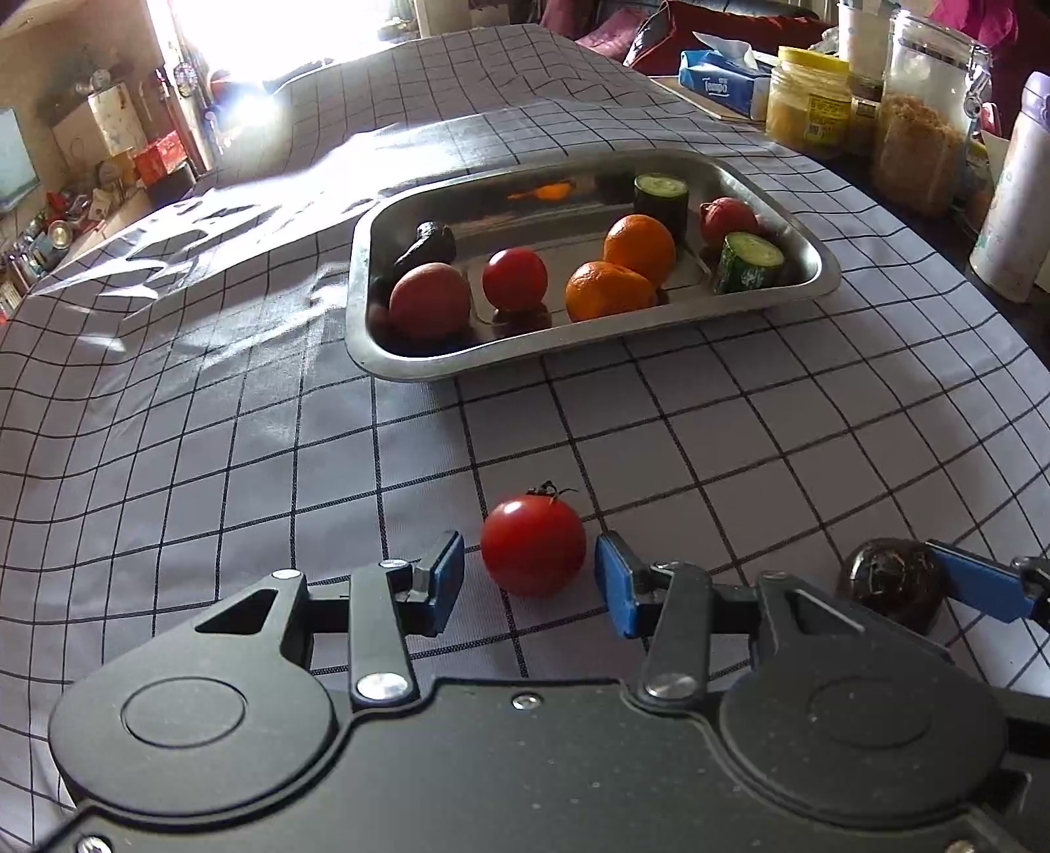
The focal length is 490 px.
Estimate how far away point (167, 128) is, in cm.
251.3
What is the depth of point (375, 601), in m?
0.084
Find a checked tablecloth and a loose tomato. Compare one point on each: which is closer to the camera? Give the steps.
Checked tablecloth: pixel (197, 407), depth ≈ 23.6 cm
Loose tomato: pixel (533, 546), depth ≈ 14.3 cm
Depths: 14.3 < 23.6
Closer: loose tomato
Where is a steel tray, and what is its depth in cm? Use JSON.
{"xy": [420, 368], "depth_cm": 18.5}
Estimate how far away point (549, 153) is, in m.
0.354
